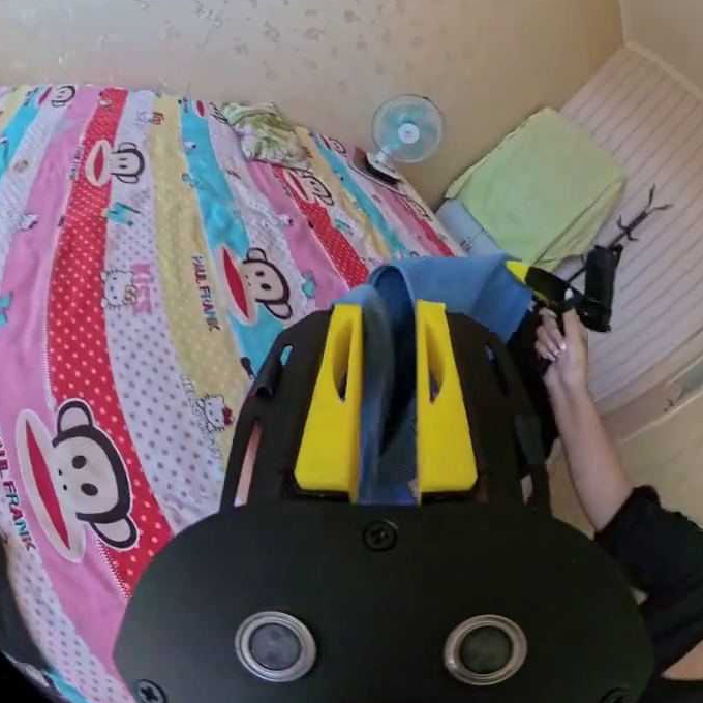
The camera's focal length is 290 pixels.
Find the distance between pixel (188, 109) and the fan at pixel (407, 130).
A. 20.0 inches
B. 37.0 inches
B. 37.0 inches
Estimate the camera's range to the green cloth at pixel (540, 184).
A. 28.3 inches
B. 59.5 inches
B. 59.5 inches
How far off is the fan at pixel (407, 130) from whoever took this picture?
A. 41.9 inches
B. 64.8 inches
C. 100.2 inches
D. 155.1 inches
A. 41.9 inches
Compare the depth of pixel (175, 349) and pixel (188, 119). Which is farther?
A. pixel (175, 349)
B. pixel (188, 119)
B. pixel (188, 119)
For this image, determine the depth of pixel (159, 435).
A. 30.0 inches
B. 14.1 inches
B. 14.1 inches
